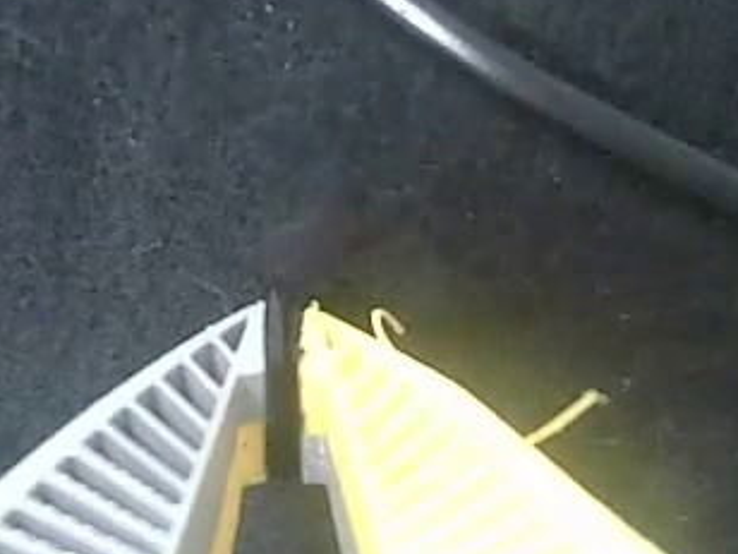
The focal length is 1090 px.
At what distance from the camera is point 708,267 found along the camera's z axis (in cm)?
12.5

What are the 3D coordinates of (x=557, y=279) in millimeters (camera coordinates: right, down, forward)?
(22, 0, 126)

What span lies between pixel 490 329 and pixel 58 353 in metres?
0.05

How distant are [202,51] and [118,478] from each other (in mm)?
52

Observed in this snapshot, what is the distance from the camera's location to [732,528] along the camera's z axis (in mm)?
128

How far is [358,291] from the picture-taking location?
0.13 m

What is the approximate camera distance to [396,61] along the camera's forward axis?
12.4 centimetres

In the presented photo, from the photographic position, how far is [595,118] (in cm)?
12.2

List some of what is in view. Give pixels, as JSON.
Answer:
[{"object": "thin cable", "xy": [281, 408]}, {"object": "cord", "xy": [612, 135]}]

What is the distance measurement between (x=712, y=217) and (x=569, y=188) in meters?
0.02

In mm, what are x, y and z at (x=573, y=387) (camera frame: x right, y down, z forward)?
(24, 13, 127)

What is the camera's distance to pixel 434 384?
0.11 meters

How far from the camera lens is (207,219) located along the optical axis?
12.7cm

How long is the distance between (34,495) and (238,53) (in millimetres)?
55

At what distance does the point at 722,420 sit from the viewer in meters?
0.13
